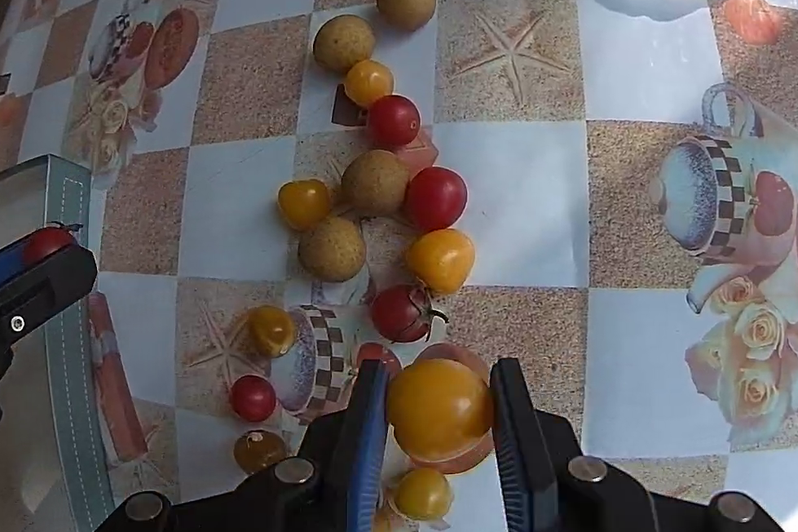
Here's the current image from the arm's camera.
After exchanging the positions of the small red tomato near (392, 117) and the yellow-orange tomato near (438, 405), would the camera see the yellow-orange tomato near (438, 405) as the more distant of the two?
yes

If the camera may only move in a straight line, which of the small red tomato near (392, 117) or the yellow-orange tomato near (438, 405) is the longer trip to bump?
the small red tomato

If this photo were rotated 180 degrees, which would then sit nearer the top edge, the yellow cherry tomato near (306, 198) or the yellow-orange tomato near (438, 405)?
the yellow-orange tomato

Someone told to hand over the left one of the yellow cherry tomato near (306, 198) and the yellow-orange tomato near (438, 405), as seen in this photo, gives the yellow cherry tomato near (306, 198). Was that wrong?
no

In this photo, which way should my eyes move to go from the yellow cherry tomato near (306, 198) to the yellow-orange tomato near (438, 405), left or right?
right

Reading the image line by line, starting at the top like a page of text, which of the yellow cherry tomato near (306, 198) or the small red tomato near (392, 117) comes later?
the yellow cherry tomato

